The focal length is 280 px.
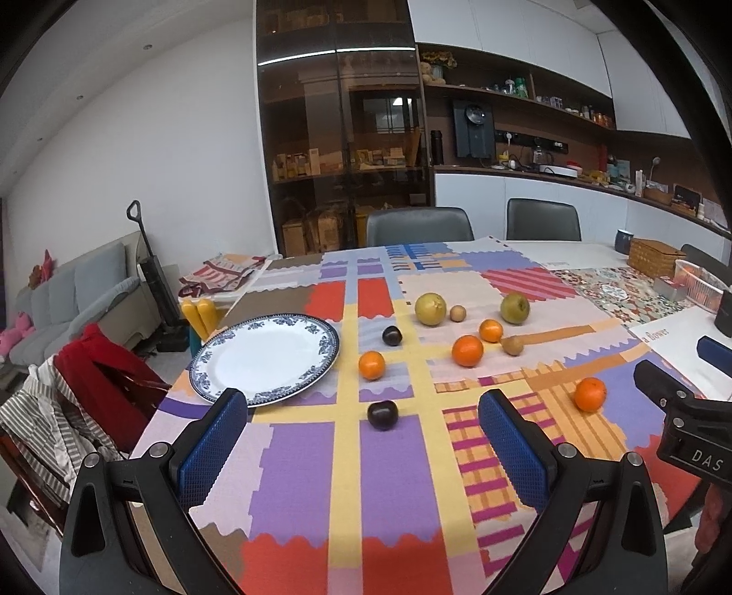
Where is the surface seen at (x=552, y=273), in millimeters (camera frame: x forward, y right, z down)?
(571, 464, -94)

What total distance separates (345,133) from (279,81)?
0.485 meters

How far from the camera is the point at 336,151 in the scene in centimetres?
129.1

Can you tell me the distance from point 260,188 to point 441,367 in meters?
1.645

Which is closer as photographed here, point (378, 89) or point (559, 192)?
point (378, 89)

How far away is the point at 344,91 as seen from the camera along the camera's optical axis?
3.588 ft

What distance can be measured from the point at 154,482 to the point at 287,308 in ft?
1.565

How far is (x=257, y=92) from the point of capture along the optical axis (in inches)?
39.96

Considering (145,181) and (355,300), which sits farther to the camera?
(145,181)

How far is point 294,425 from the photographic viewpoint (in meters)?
0.268

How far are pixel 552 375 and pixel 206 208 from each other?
1.952m

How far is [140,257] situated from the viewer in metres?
1.532

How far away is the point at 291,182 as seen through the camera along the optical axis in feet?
4.396

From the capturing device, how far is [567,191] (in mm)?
1196

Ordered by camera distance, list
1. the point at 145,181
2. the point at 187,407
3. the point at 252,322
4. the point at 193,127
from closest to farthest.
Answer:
1. the point at 187,407
2. the point at 252,322
3. the point at 193,127
4. the point at 145,181

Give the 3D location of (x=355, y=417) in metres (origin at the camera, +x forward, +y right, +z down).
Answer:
(0.274, -0.008, 0.108)

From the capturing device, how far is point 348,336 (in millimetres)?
412
